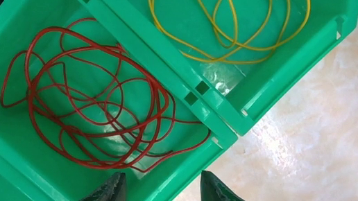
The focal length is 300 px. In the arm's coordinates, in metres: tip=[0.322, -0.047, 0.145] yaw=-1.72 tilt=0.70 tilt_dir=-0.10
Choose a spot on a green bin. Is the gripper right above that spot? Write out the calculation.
Green bin: at (202, 108)
Spot straight below the gripper: (170, 134)
Error right in the picture ≈ 0.023 m
Error up in the picture ≈ 0.030 m
Picture right, in the arm's axes = (cos(yaw), sin(yaw)) = (cos(-1.72), sin(-1.72)) = (-0.149, -0.989)
Picture up, in the arm's axes = (-sin(yaw), cos(yaw)) = (0.989, -0.149)
Move = error right × picture right + error up × picture up = 0.023 × (-0.149, -0.989) + 0.030 × (0.989, -0.149) = (0.026, -0.027) m
Target = tip + move = (0.322, -0.047) + (0.026, -0.027) = (0.348, -0.074) m
Length of the move = √(0.026² + (-0.027)²) = 0.037 m
Lined up (within 0.02 m)? 0.037 ≥ 0.02, so no
